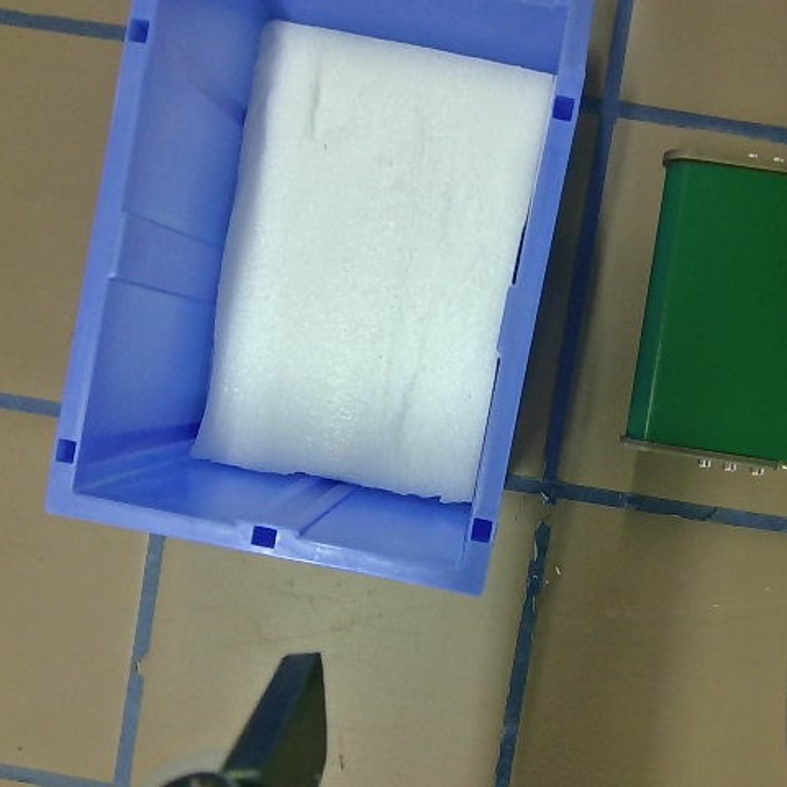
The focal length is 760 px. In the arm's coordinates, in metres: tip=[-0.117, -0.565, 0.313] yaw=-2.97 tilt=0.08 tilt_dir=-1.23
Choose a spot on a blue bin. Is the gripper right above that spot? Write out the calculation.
Blue bin: at (123, 471)
Going straight down, the gripper lands at: (519, 474)
Gap right in the picture ≈ -0.199 m
Gap up in the picture ≈ 0.016 m
Picture right, in the arm's axes = (cos(yaw), sin(yaw)) = (cos(-2.97), sin(-2.97)) = (-0.985, -0.171)
Picture up, in the arm's axes = (-sin(yaw), cos(yaw)) = (0.171, -0.985)
Move = gap right * picture right + gap up * picture up = -0.199 * (-0.985, -0.171) + 0.016 * (0.171, -0.985) = (0.199, 0.018) m
New position = tip + move = (-0.117, -0.565) + (0.199, 0.018) = (0.082, -0.547) m
Length of the move = sqrt(0.199^2 + 0.018^2) = 0.200 m
Lined up (within 0.02 m)? 0.200 >= 0.02, so no
